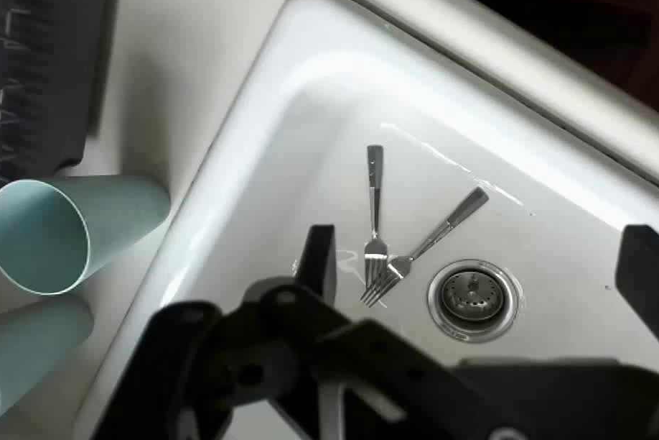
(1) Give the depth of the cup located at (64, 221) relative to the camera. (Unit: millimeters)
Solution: Looks like 451 mm.
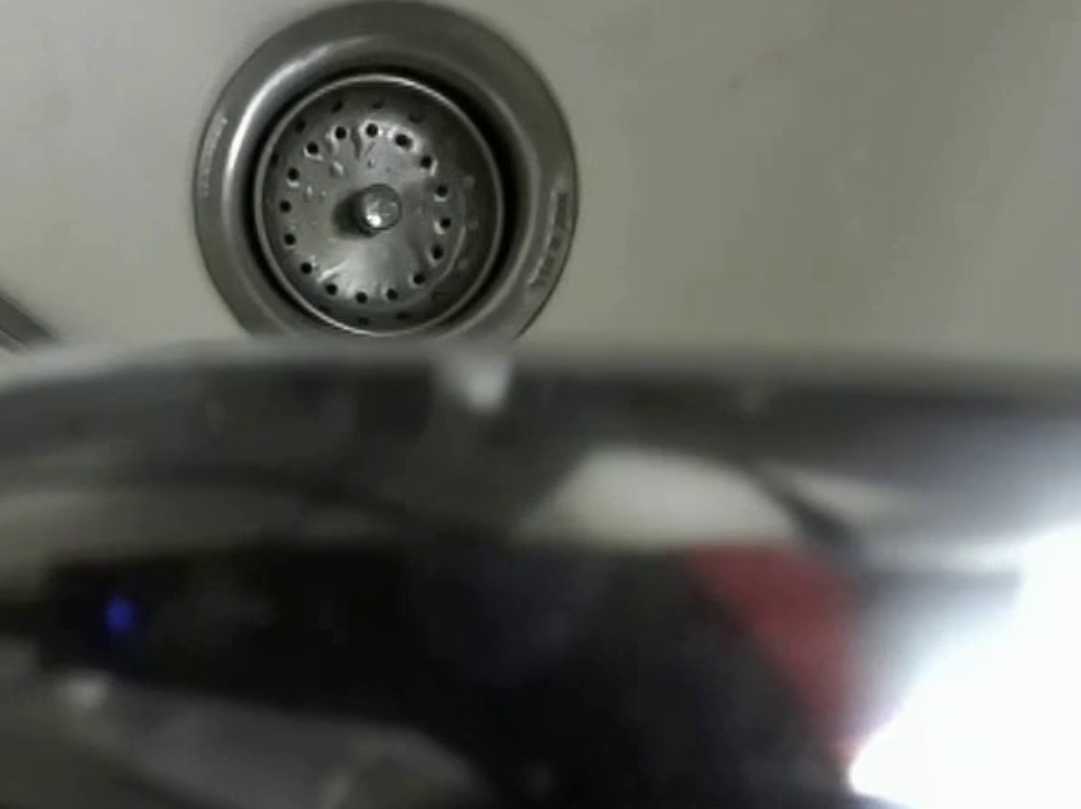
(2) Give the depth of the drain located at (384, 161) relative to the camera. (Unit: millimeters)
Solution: Looks like 404 mm.
